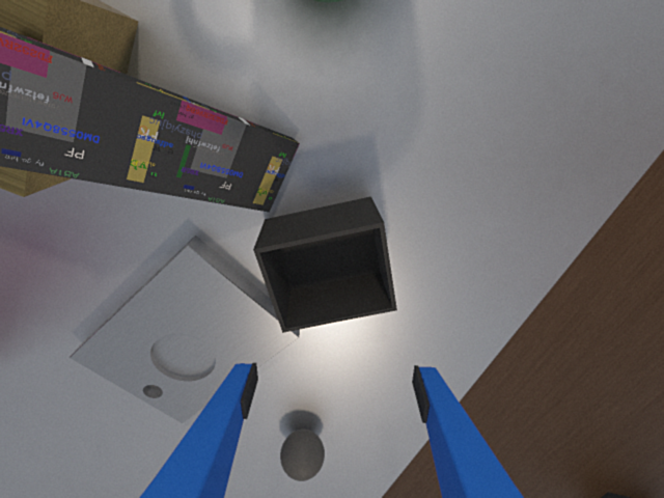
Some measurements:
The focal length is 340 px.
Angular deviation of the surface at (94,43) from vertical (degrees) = 0°
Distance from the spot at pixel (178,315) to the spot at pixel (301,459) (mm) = 173mm
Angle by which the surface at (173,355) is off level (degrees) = 0°
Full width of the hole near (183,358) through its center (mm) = 51mm
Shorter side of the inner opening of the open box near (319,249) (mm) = 58mm
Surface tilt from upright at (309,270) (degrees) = 90°
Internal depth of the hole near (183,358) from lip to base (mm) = 4mm
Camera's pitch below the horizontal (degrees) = 64°
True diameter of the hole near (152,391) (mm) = 16mm
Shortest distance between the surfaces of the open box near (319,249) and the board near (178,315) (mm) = 15mm
